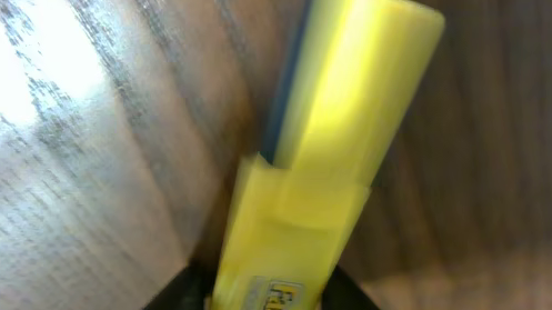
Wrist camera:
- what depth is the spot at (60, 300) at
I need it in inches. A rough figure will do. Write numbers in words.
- Four inches
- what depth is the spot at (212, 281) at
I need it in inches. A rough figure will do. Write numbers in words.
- Four inches
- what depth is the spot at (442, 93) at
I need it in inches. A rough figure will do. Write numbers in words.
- Three inches
